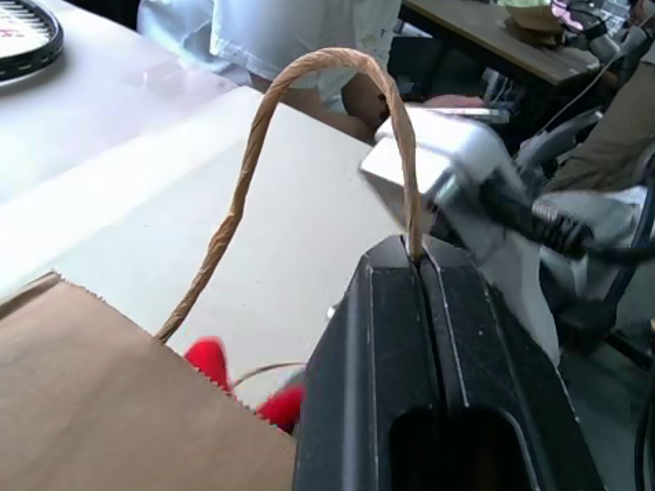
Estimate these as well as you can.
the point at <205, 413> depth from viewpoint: 14 cm
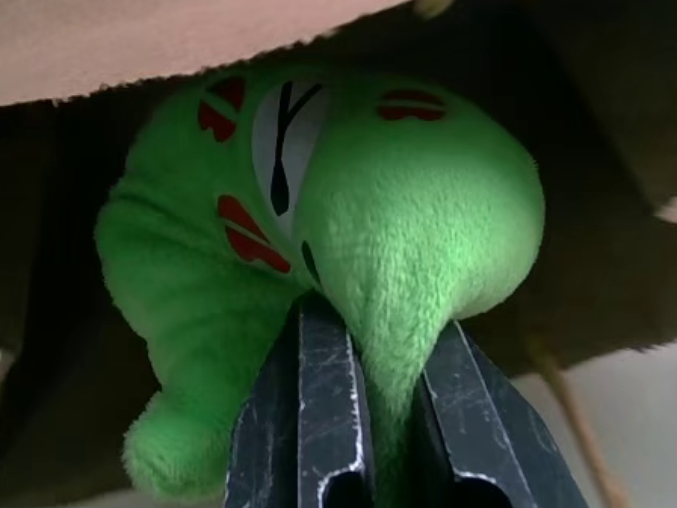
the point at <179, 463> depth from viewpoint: 9 cm
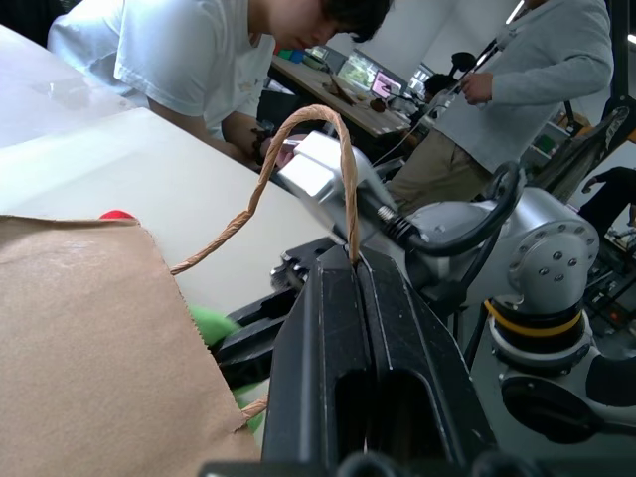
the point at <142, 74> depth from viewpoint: 67 cm
